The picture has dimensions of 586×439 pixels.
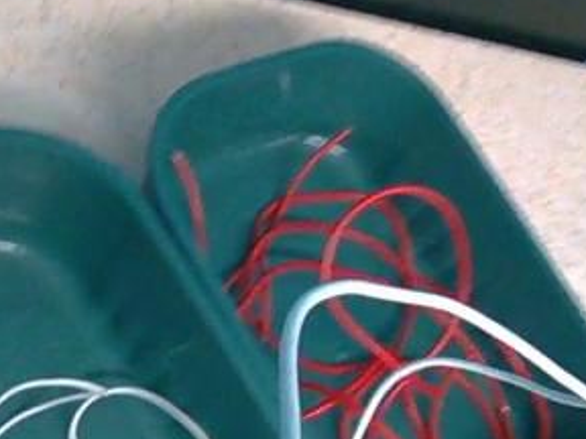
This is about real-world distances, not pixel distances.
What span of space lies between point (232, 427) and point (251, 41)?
0.751 ft

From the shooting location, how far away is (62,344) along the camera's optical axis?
30.3 cm

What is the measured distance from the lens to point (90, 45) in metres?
0.381

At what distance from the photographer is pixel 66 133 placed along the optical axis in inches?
13.88

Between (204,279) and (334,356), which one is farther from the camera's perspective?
(334,356)

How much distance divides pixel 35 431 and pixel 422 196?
8.45 inches

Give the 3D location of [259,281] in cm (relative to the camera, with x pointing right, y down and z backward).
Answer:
(-1.5, 2.7, -34.5)

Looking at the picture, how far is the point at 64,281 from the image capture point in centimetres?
31.2

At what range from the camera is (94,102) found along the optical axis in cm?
36.8

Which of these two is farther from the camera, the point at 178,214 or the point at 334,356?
the point at 334,356

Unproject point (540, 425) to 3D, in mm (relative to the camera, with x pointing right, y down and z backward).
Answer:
(119, 100, -380)

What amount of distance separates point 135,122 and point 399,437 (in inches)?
7.51

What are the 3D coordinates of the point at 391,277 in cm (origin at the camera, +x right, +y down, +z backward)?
(4.9, 3.0, -39.9)

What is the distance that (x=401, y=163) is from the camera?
1.319ft

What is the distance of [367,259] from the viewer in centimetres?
39.7

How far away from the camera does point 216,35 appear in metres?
0.424

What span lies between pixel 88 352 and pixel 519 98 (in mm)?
342

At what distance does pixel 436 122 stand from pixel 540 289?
92mm

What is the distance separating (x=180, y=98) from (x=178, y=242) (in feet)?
0.199

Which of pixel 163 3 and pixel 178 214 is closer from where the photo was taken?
pixel 178 214

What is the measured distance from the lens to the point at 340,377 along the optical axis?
358 mm

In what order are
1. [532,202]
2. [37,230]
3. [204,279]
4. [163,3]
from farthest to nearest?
[532,202], [163,3], [37,230], [204,279]

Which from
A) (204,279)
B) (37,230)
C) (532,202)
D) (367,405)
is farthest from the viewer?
(532,202)
